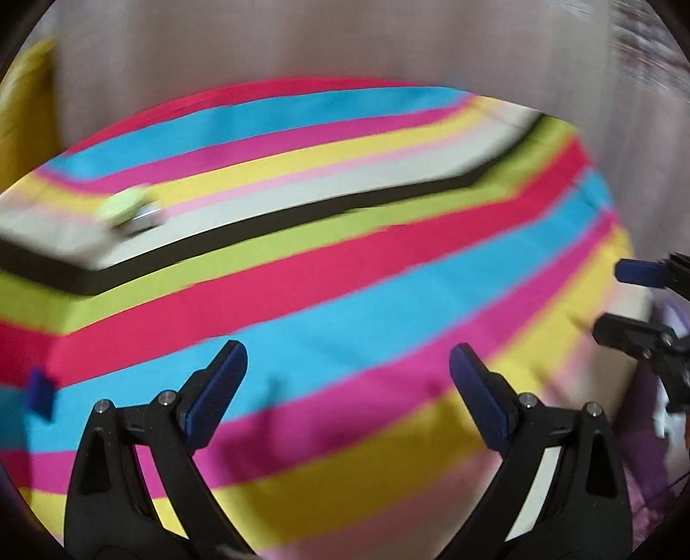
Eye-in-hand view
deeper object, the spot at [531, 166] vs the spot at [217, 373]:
the spot at [531, 166]
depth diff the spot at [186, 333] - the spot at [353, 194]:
-0.175 m
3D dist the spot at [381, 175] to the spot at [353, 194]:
0.075 m
